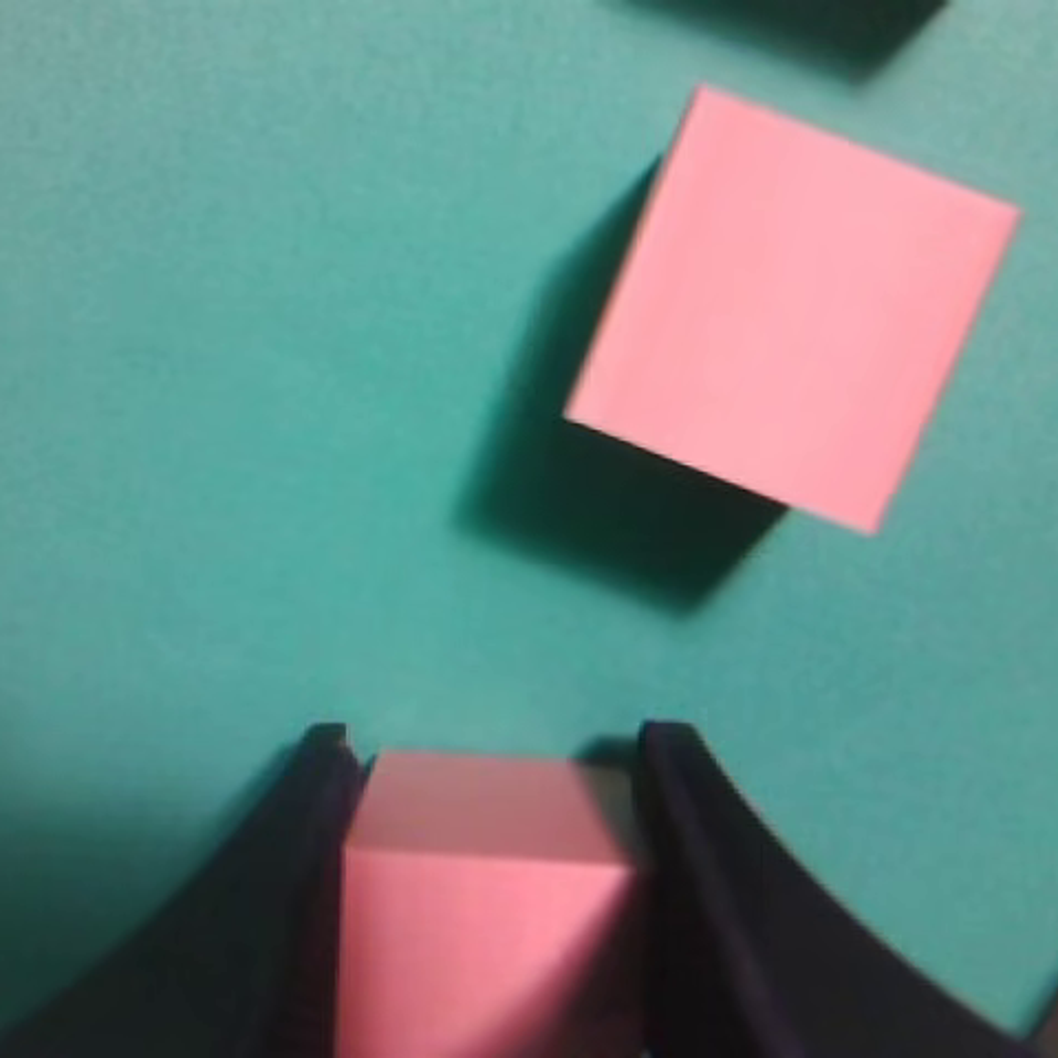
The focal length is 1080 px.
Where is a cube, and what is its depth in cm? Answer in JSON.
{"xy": [801, 285], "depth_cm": 9.7}
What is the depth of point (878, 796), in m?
0.134
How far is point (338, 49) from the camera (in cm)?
12.6
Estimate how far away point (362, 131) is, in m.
0.126
